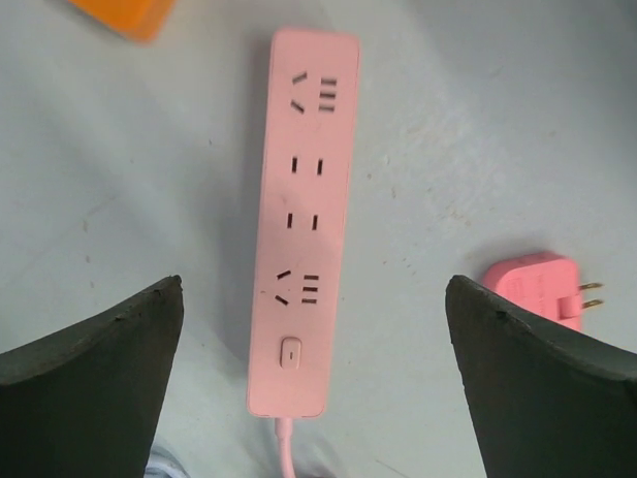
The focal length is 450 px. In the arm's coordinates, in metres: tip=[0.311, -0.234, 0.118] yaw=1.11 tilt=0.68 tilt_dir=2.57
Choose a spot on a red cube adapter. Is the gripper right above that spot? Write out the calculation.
Red cube adapter: pixel (536, 279)
Spot straight below the gripper: (302, 237)
Gap right in the image ≈ 0.140 m
Gap up in the image ≈ -0.033 m
Image right, in the arm's axes = (cos(yaw), sin(yaw)) = (cos(1.11), sin(1.11)) = (0.445, 0.896)
Image up, in the arm's axes = (-sin(yaw), cos(yaw)) = (-0.896, 0.445)
Move = gap right × image right + gap up × image up = 0.140 × (0.445, 0.896) + (-0.033) × (-0.896, 0.445) = (0.092, 0.111) m
Goal = tip + move = (0.311, -0.234) + (0.092, 0.111) = (0.403, -0.123) m
Distance to move = √(0.092² + 0.111²) = 0.144 m
Lined up (within 0.02 m)? 0.144 ≥ 0.02, so no
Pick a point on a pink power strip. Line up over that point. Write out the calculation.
Pink power strip: pixel (314, 57)
Spot straight below the gripper: (302, 237)
Gap right in the image ≈ 0.007 m
Gap up in the image ≈ 0.088 m
Image right, in the arm's axes = (cos(yaw), sin(yaw)) = (cos(1.11), sin(1.11)) = (0.445, 0.896)
Image up, in the arm's axes = (-sin(yaw), cos(yaw)) = (-0.896, 0.445)
Move = gap right × image right + gap up × image up = 0.007 × (0.445, 0.896) + 0.088 × (-0.896, 0.445) = (-0.076, 0.045) m
Goal = tip + move = (0.311, -0.234) + (-0.076, 0.045) = (0.235, -0.189) m
Distance to move = √((-0.076)² + 0.045²) = 0.088 m
Lined up to begin with (within 0.02 m)? 0.088 ≥ 0.02, so no
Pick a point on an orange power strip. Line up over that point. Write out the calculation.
Orange power strip: pixel (128, 5)
Spot straight below the gripper: (302, 237)
Gap right in the image ≈ -0.078 m
Gap up in the image ≈ 0.109 m
Image right, in the arm's axes = (cos(yaw), sin(yaw)) = (cos(1.11), sin(1.11)) = (0.445, 0.896)
Image up, in the arm's axes = (-sin(yaw), cos(yaw)) = (-0.896, 0.445)
Move = gap right × image right + gap up × image up = -0.078 × (0.445, 0.896) + 0.109 × (-0.896, 0.445) = (-0.132, -0.021) m
Goal = tip + move = (0.311, -0.234) + (-0.132, -0.021) = (0.179, -0.255) m
Distance to move = √((-0.132)² + (-0.021)²) = 0.134 m
Lined up to begin with (within 0.02 m)? 0.134 ≥ 0.02, so no
